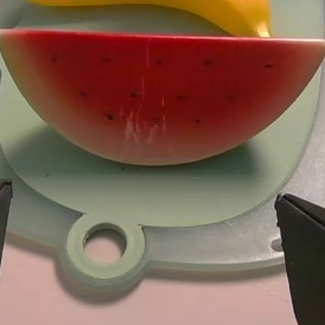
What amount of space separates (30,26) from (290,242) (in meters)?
0.224

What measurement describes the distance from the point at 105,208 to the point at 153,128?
0.043m

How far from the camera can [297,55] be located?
186mm

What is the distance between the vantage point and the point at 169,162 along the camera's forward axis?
8.35 inches

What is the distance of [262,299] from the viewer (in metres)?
0.195

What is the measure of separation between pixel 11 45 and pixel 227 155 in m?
0.110

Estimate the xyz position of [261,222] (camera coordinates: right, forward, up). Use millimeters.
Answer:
(43, 212, -26)

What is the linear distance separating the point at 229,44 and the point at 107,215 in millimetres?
88

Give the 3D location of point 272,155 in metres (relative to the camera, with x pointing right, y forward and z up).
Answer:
(0.051, 0.228, 0.003)

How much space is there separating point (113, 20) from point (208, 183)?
12.5cm

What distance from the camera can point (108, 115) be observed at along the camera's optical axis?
19.9cm

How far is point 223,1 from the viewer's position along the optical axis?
262 millimetres

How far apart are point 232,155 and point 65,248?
3.50 inches

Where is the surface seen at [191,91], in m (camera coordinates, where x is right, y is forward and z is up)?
(0.011, 0.193, 0.028)

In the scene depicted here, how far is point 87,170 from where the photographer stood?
0.732ft

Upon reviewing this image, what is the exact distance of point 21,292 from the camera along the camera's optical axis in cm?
19.6

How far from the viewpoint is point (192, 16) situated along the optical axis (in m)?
0.285

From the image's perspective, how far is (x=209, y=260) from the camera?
0.203m
